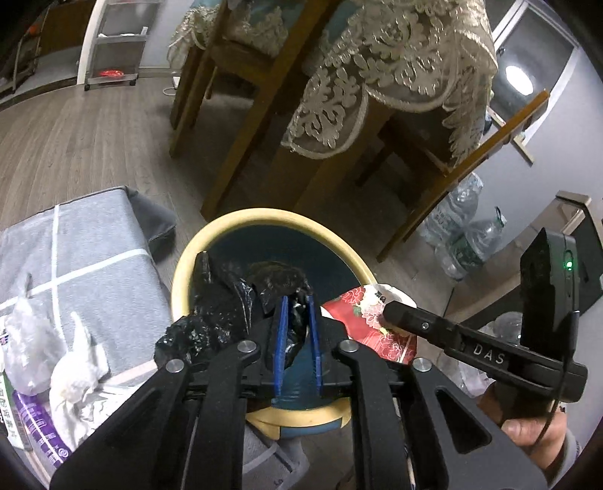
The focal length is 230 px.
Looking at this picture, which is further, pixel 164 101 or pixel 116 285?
pixel 164 101

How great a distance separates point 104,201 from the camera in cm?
21.8

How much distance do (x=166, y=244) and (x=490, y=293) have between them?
1.174m

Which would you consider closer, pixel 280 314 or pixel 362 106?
pixel 280 314

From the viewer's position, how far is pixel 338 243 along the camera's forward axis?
33.0 centimetres

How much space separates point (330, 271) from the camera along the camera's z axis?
348mm

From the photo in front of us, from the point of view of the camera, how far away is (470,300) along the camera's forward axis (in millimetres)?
792

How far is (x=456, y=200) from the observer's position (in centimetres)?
100.9

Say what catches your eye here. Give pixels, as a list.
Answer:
- crumpled black plastic bag (222,305)
- grey covered box (83,241)

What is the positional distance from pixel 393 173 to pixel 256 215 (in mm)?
1405

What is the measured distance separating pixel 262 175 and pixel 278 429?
783 millimetres

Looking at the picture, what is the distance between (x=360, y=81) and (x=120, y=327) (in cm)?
39.8

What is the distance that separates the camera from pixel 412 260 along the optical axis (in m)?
0.978

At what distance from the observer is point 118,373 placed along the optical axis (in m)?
0.135

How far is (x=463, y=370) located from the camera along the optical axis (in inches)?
20.72

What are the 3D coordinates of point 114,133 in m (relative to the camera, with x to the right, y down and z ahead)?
(-0.688, -0.423, 0.583)

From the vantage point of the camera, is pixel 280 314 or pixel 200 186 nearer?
pixel 280 314

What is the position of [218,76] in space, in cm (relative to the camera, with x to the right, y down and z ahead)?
(-51.5, -109.0, 111.9)
